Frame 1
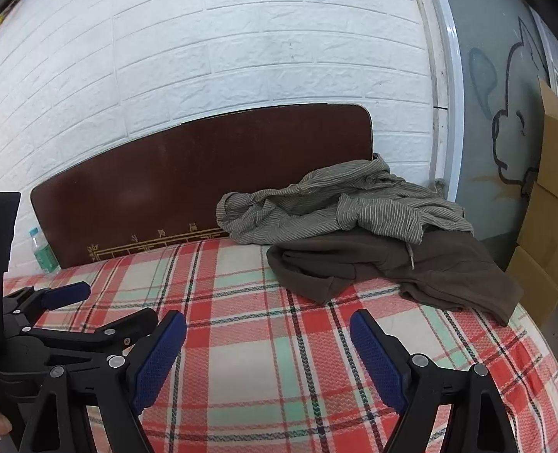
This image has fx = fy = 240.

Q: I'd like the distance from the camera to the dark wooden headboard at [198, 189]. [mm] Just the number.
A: 449
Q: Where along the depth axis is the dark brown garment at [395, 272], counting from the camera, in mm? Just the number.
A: 298
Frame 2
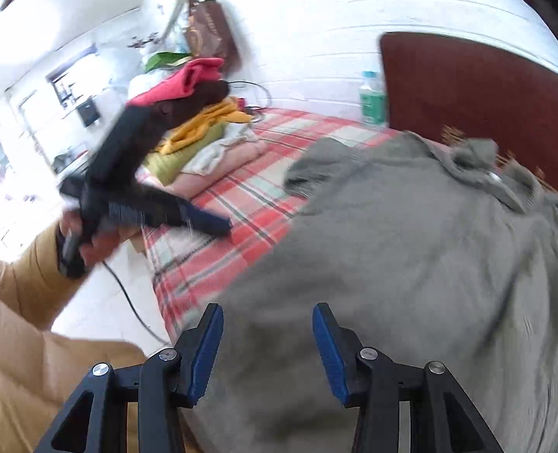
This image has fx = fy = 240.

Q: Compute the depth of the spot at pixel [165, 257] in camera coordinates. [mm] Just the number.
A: 350
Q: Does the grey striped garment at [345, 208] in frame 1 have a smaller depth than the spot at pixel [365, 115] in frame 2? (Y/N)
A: Y
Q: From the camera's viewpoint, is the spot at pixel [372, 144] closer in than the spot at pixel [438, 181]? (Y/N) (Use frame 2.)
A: N
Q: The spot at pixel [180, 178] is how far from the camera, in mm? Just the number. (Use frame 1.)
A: 434
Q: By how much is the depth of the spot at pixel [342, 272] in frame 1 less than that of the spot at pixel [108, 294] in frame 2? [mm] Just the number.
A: 960
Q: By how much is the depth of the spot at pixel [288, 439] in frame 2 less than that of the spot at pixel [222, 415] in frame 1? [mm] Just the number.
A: 56
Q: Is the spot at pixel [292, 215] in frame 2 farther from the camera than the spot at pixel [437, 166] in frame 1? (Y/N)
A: N
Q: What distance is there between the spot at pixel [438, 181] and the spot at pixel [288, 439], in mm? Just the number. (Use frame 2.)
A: 356
